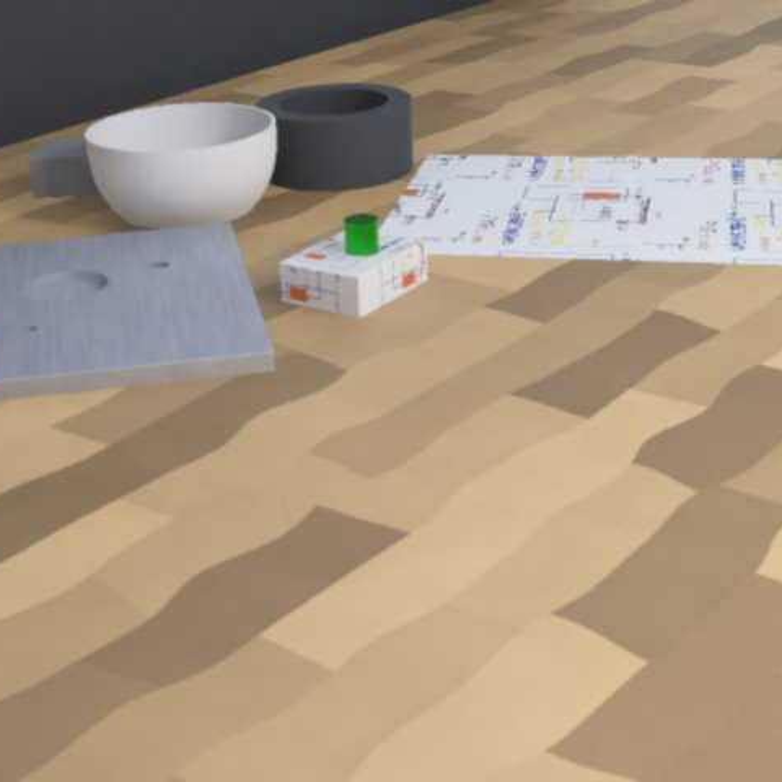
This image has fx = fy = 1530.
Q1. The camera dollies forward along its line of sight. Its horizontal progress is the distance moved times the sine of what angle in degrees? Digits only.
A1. 66

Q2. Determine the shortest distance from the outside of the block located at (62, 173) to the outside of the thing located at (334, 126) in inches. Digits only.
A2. 4.2

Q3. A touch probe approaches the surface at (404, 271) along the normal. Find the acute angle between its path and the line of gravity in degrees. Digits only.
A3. 90

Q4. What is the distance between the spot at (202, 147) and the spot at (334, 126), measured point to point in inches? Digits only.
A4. 3.9

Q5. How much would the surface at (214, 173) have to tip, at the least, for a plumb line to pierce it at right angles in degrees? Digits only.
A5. 85

